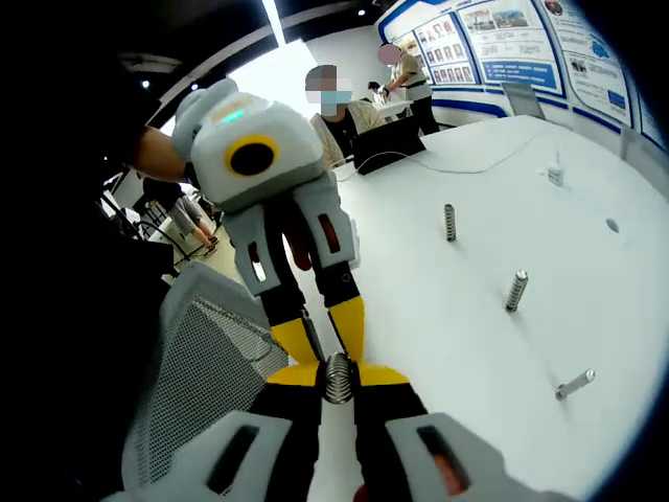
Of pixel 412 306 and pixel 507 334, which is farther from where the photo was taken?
pixel 412 306

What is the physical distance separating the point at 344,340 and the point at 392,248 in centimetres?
23.4

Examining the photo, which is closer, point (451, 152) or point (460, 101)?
point (451, 152)

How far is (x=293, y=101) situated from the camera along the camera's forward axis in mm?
3288

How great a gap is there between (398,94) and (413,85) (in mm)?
202

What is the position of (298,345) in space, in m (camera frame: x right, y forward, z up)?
(-0.024, 0.120, -0.051)

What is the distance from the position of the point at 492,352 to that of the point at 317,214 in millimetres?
209

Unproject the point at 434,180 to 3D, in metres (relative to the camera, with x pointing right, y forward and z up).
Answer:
(0.209, 0.430, 0.173)

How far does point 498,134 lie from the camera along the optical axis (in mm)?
505

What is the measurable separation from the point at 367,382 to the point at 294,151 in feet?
0.371

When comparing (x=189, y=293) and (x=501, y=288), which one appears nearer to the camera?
(x=501, y=288)

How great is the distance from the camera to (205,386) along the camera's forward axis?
190 mm

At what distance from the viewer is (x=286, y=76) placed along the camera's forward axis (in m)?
2.969

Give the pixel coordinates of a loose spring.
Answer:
[338, 375]

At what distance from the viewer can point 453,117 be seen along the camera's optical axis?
2465 millimetres

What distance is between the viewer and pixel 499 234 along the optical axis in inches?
10.29

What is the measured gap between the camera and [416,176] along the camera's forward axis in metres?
0.470

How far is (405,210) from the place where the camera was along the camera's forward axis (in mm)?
390
